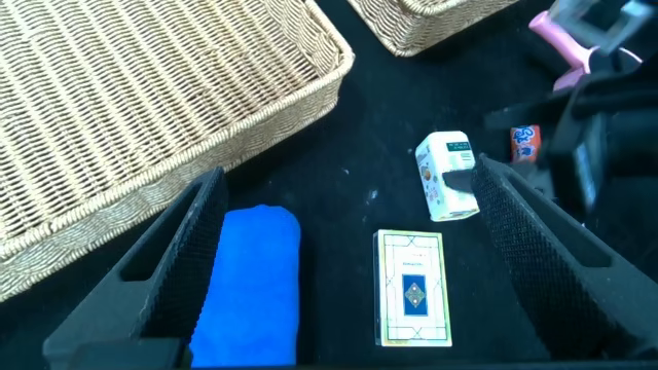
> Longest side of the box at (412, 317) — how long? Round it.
about 9 cm
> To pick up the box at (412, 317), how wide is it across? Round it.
about 6 cm
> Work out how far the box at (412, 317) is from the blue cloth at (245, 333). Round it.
about 14 cm
